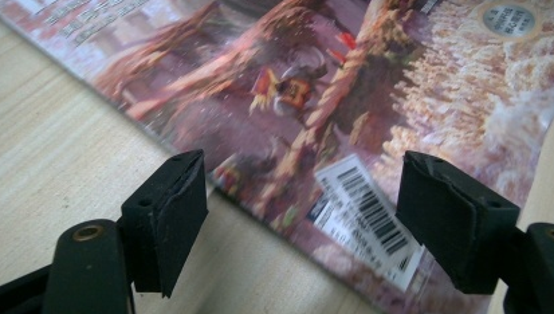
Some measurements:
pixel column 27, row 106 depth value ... 4.6 inches
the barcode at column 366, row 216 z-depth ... 4.0 inches
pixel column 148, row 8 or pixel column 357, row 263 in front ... Pixel column 357, row 263
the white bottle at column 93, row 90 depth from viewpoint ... No white bottle visible
